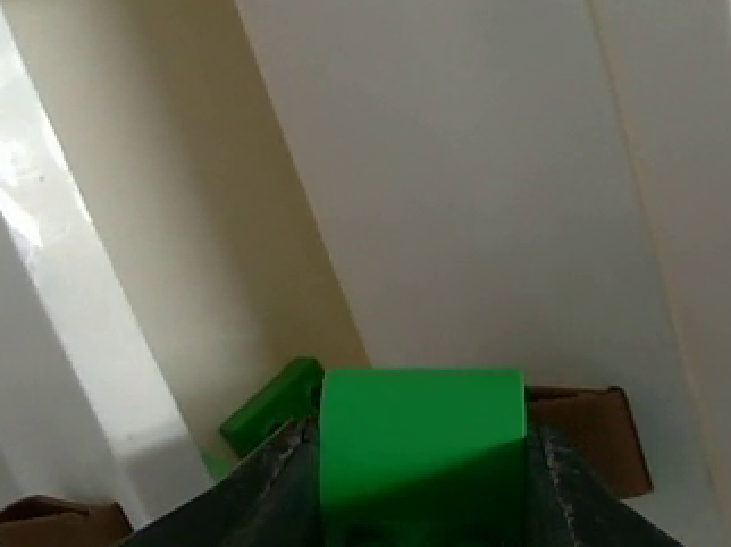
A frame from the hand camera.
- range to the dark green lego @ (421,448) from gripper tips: 0.022 m
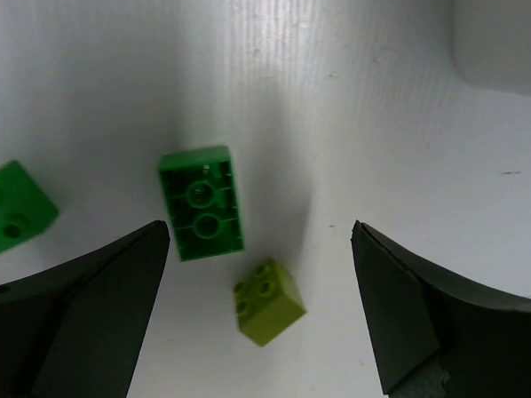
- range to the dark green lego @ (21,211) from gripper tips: 0.101 m
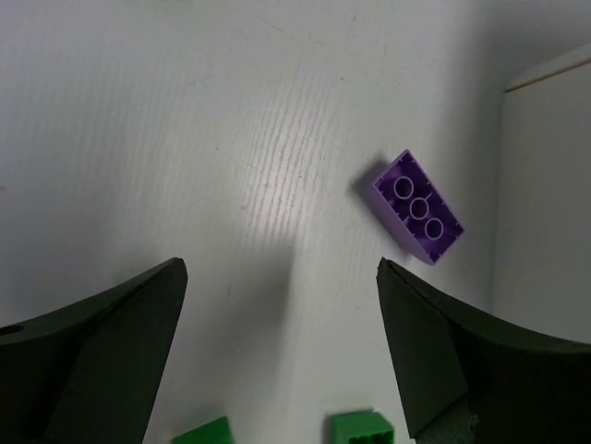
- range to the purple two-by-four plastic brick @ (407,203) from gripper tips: 0.098 m
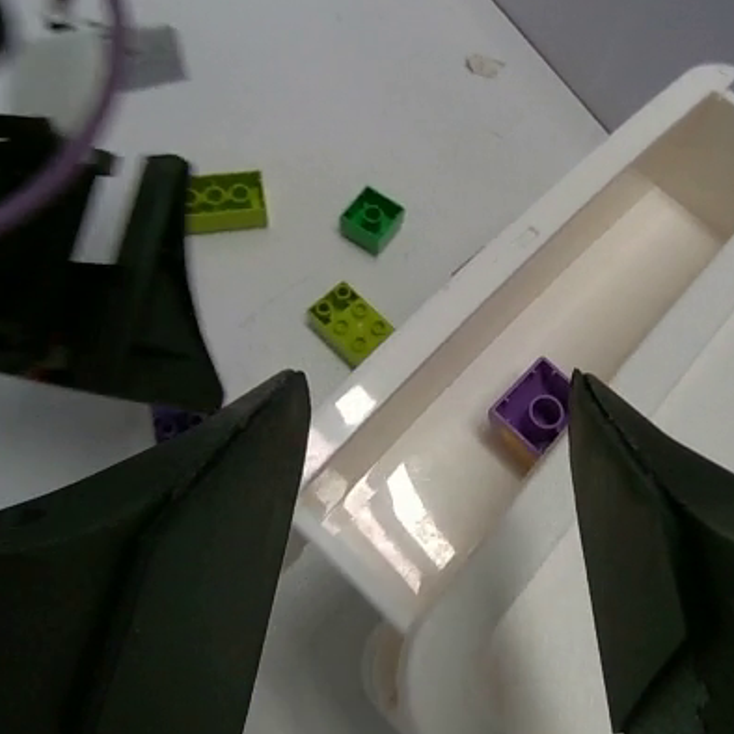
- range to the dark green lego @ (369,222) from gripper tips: 0.349 m
